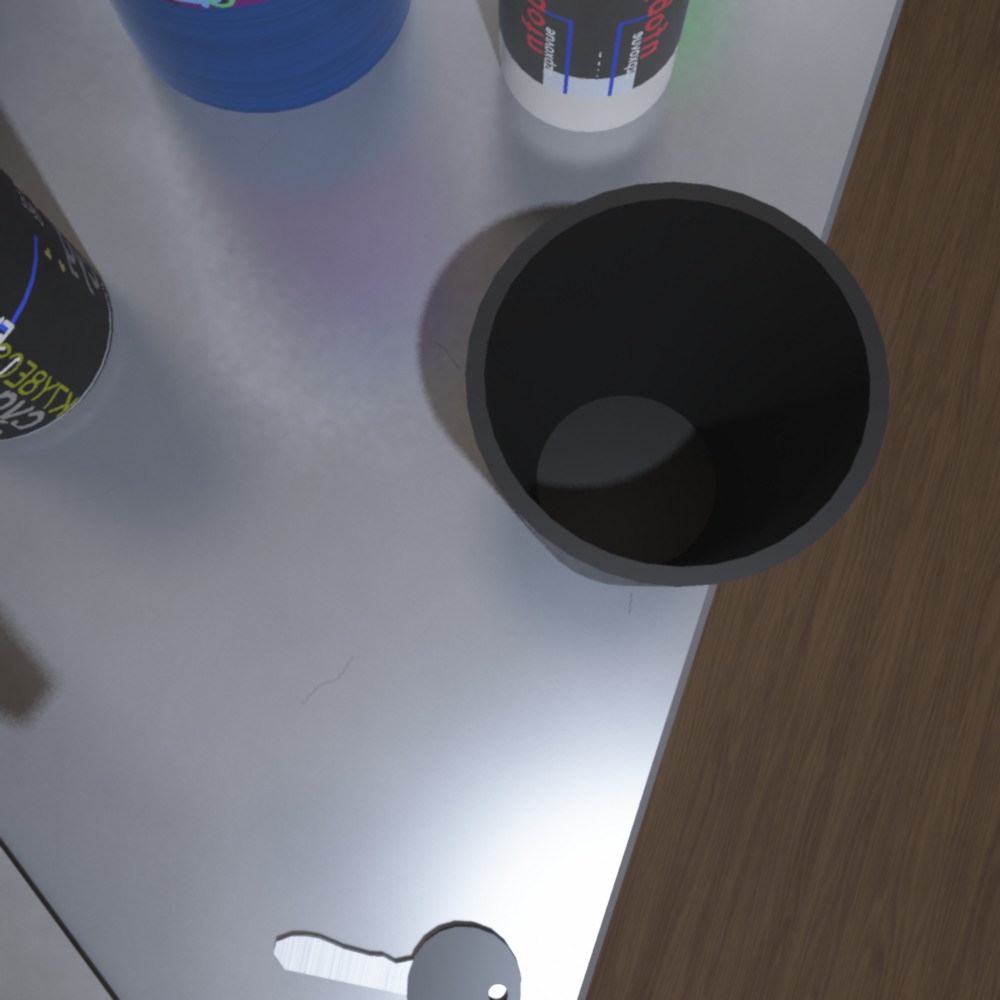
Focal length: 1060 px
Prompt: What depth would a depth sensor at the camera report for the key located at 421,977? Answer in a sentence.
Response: The key located at 421,977 sits 0.220 m from the camera.

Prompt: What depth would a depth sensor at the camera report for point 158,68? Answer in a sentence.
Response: Point 158,68 sits 0.260 m from the camera.

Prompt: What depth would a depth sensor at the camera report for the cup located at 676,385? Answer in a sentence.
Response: The cup located at 676,385 sits 0.233 m from the camera.

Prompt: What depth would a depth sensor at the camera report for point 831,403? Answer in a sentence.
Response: Point 831,403 sits 0.180 m from the camera.

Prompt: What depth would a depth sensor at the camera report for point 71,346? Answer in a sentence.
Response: Point 71,346 sits 0.230 m from the camera.

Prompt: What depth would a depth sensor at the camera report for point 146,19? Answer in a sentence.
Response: Point 146,19 sits 0.236 m from the camera.

